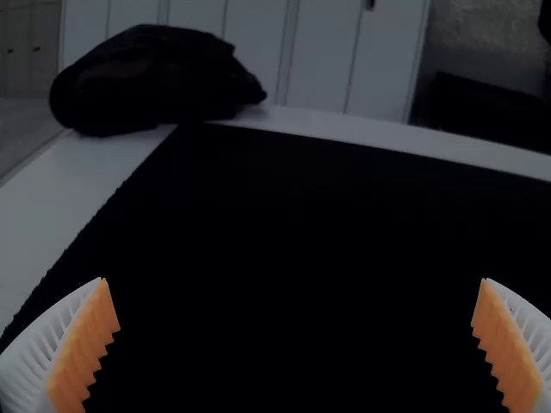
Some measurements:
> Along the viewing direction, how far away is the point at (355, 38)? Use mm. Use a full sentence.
Seen from the camera, the point at (355, 38) lies at a depth of 3276 mm.
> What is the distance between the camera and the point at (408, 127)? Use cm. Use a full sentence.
Seen from the camera, the point at (408, 127) lies at a depth of 110.1 cm.
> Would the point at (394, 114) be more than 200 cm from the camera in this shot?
yes
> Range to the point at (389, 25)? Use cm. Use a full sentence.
The camera sees the point at (389, 25) at a depth of 320.3 cm.
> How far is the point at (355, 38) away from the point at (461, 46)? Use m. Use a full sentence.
The segment joining the point at (355, 38) and the point at (461, 46) has a length of 1.133 m.
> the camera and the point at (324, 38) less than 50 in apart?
no
